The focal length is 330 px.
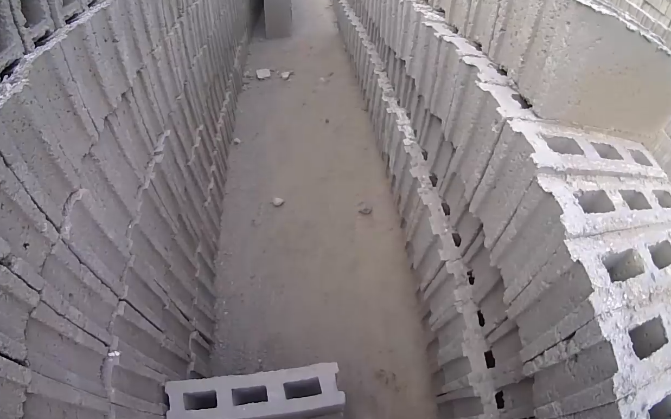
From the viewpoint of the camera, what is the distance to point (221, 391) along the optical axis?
61.7 cm

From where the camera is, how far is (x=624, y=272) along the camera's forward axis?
0.324 meters

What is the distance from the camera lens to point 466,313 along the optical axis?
2.245ft

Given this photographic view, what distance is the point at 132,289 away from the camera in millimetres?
560

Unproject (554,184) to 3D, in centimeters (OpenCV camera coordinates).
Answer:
(28.1, -4.1, 36.3)

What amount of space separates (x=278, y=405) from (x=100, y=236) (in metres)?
0.488

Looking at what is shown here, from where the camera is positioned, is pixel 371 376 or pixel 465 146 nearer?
pixel 465 146

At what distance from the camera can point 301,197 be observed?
1.555 m

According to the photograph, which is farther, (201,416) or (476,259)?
(476,259)

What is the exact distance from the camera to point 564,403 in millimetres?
289

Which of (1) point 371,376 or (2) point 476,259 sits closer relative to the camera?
(2) point 476,259

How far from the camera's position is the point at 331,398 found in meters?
0.608

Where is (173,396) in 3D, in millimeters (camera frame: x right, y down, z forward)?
(-369, 406, 596)

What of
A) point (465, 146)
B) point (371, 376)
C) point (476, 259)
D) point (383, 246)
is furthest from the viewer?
point (383, 246)

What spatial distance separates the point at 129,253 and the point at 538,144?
2.423 ft

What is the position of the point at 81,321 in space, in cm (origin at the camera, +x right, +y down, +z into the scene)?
(-39.7, 15.7, 38.4)

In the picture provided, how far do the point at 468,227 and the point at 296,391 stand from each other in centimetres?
53.3

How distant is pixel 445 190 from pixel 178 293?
2.568 feet

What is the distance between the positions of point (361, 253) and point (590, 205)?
1.012 m

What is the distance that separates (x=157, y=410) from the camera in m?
0.546

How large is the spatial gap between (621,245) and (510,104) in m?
0.260

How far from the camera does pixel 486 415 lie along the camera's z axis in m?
0.544

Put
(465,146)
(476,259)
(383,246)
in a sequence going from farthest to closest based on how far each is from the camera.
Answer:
(383,246), (476,259), (465,146)
